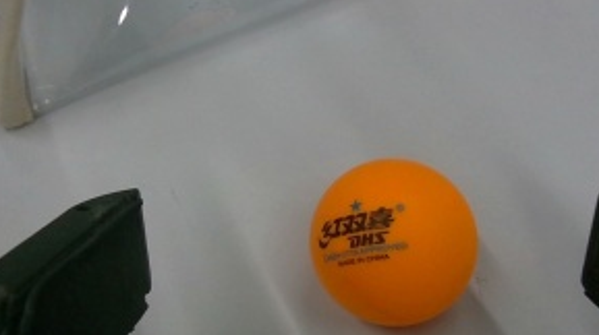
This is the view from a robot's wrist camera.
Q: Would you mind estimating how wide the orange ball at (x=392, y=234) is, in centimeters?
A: 3.7 centimeters
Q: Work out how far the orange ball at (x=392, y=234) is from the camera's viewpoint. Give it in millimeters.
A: 92 millimeters
